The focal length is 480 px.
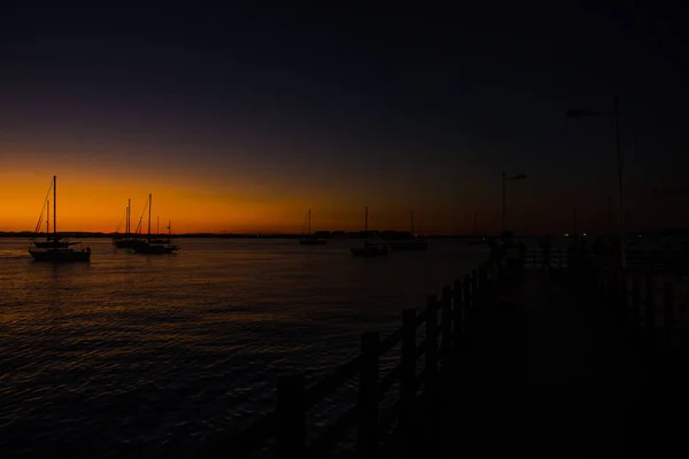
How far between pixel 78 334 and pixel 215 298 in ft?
42.1

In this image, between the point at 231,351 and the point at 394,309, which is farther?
the point at 394,309

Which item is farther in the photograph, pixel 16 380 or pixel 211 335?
pixel 211 335

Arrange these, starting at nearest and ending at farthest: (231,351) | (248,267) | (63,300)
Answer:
(231,351)
(63,300)
(248,267)

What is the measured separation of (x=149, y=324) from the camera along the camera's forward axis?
2405 cm

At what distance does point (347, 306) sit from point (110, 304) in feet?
51.7

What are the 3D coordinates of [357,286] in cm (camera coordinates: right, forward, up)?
(121, 4397, -519)

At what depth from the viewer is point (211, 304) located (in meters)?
31.1

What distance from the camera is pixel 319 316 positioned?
84.3ft

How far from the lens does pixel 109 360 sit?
54.1 ft

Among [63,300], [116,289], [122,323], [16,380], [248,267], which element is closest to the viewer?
[16,380]

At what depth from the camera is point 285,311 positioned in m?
27.6

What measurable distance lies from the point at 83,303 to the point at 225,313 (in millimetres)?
12100

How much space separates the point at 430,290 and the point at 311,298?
421 inches

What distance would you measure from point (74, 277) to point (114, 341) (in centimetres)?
4129

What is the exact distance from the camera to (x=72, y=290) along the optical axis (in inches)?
1596

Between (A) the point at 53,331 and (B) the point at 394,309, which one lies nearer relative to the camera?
(A) the point at 53,331

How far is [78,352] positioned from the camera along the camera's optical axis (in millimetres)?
17812

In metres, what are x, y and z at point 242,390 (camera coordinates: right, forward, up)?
(-2.69, 12.75, -4.27)

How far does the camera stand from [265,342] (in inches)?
742

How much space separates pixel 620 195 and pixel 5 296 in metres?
41.7

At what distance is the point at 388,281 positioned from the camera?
1928 inches

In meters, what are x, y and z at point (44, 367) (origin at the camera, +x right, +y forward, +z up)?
(-9.79, 15.70, -4.51)
